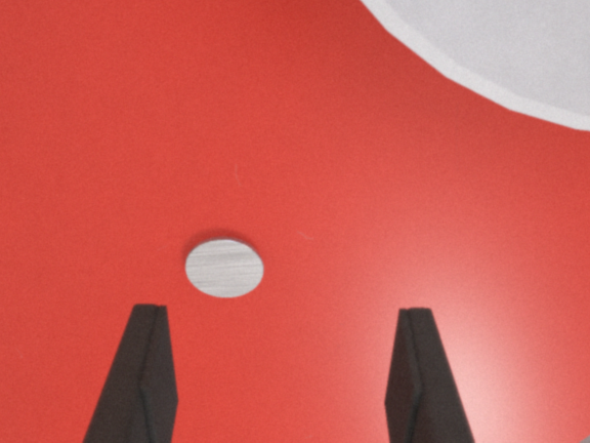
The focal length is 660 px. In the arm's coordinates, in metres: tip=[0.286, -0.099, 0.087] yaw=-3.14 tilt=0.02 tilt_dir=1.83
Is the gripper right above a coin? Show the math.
Coin: at (224, 267)
Where the gripper would land: (285, 132)
Gap right in the image ≈ -0.018 m
Gap up in the image ≈ -0.045 m
Image right, in the arm's axes = (cos(yaw), sin(yaw)) = (cos(-3.14), sin(-3.14)) = (-1.000, -0.002)
Image up, in the arm's axes = (-sin(yaw), cos(yaw)) = (0.002, -1.000)
Move = gap right × image right + gap up × image up = -0.018 × (-1.000, -0.002) + (-0.045) × (0.002, -1.000) = (0.018, 0.045) m
Goal = tip + move = (0.286, -0.099) + (0.018, 0.045) = (0.304, -0.054) m
Distance to move = √(0.018² + 0.045²) = 0.048 m
Lined up (within 0.02 m)? 0.048 ≥ 0.02, so no
